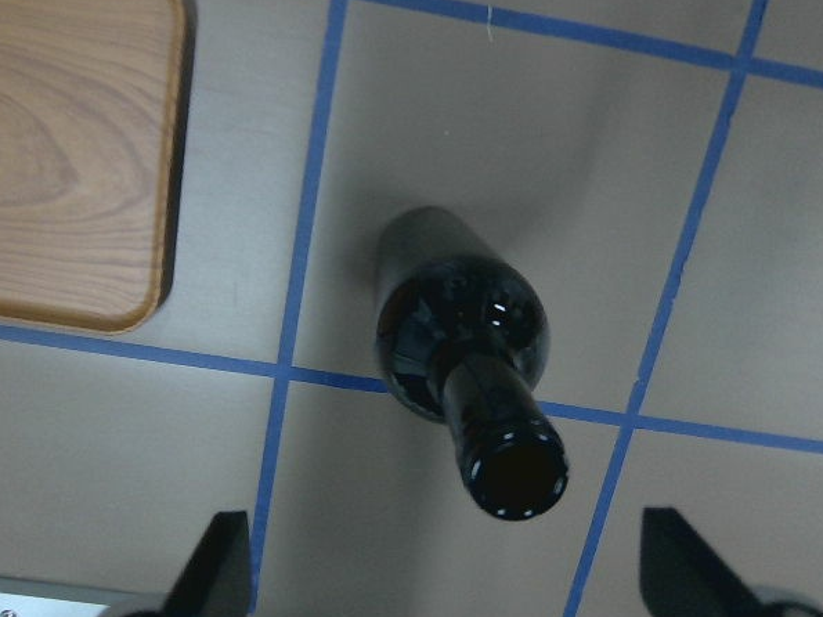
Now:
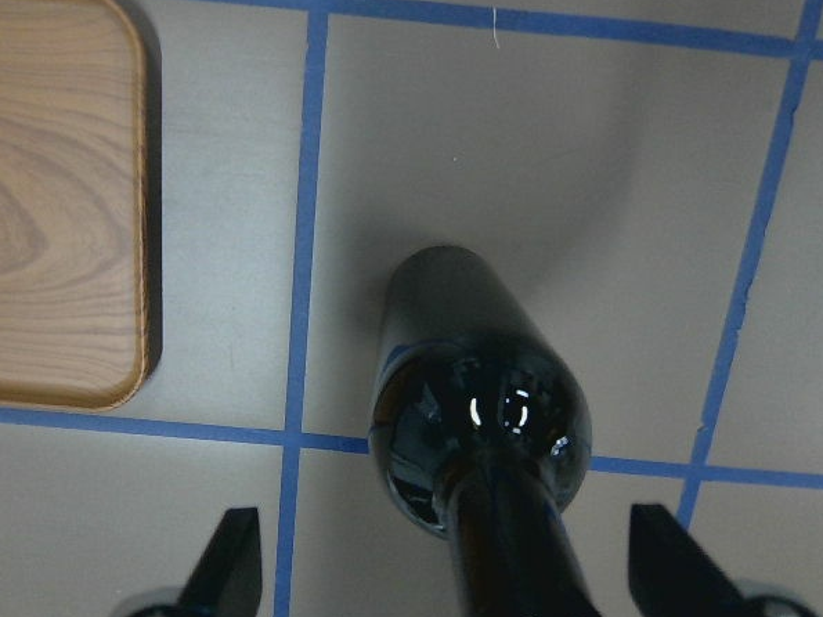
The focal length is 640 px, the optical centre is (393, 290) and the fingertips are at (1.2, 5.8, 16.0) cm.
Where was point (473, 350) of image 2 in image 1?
[461, 271]
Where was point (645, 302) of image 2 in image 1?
[597, 269]
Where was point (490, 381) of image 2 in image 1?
[474, 295]
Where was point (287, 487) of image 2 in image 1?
[274, 415]
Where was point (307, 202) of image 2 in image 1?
[315, 161]
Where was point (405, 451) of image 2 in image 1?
[405, 349]
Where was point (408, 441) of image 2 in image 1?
[407, 342]
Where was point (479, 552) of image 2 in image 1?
[465, 400]
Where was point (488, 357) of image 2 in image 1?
[473, 277]
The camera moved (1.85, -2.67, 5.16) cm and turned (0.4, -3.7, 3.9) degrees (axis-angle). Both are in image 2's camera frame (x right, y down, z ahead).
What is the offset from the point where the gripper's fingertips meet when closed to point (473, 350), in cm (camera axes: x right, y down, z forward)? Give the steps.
In image 1: (461, 271)
Lens distortion: small
Corrected for the turn = (461, 271) rotated by (-0.4, 3.7, -3.9) degrees = (502, 269)
Disparity in y = 269 − 350 = -81 px
Pixels from centre = 269 − 290 = -21 px
Depth = (focal length × move down − pixels from centre × move ahead) / disparity = (640 × (-2.67) − (-21) × 5.16) / (-81) = (-1708.8 − (-108.36)) / (-81) = -1600.44 / (-81) = 19.8 cm
Right of the camera = (x − centre x) × depth / focal length = (473 − 393) × 19.8 / 640 = 2.5 cm
Down from the camera = (y − centre y) × depth / focal length = (350 − 290) × 19.8 / 640 = 1.9 cm
Offset = (right, down, depth) − fingertips = (2.5, 1.9, 19.8) − (1.2, 5.8, 16.0) = (1.3, -3.9, 3.8) cm
Would closing now pinch that exact spot? no
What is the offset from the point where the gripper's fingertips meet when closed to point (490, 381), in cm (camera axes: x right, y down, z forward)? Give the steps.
In image 1: (474, 295)
Lens distortion: small
Corrected for the turn = (474, 295) rotated by (-0.4, 3.7, -3.9) degrees = (517, 293)
Disparity in y = 293 − 381 = -88 px
Pixels from centre = 293 − 290 = 3 px
Depth = (focal length × move down − pixels from centre × move ahead) / disparity = (640 × (-2.67) − 3 × 5.16) / (-88) = (-1708.8 − 15.48) / (-88) = -1724.28 / (-88) = 19.6 cm
Right of the camera = (x − centre x) × depth / focal length = (490 − 393) × 19.6 / 640 = 3.0 cm
Down from the camera = (y − centre y) × depth / focal length = (381 − 290) × 19.6 / 640 = 2.8 cm
Offset = (right, down, depth) − fingertips = (3.0, 2.8, 19.6) − (1.2, 5.8, 16.0) = (1.8, -3.0, 3.6) cm
Would closing now pinch that exact spot? no
